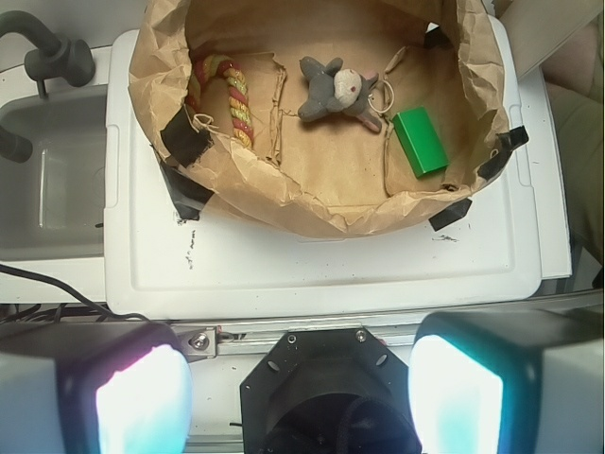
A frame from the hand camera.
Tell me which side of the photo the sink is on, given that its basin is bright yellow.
The left, but the basin is grey.
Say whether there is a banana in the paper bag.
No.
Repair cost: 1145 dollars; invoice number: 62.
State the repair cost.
1145 dollars.
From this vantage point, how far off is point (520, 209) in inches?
11.4
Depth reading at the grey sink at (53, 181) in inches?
15.9
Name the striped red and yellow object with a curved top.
A candy cane decoration.
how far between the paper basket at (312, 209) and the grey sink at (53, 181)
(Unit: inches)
16.3
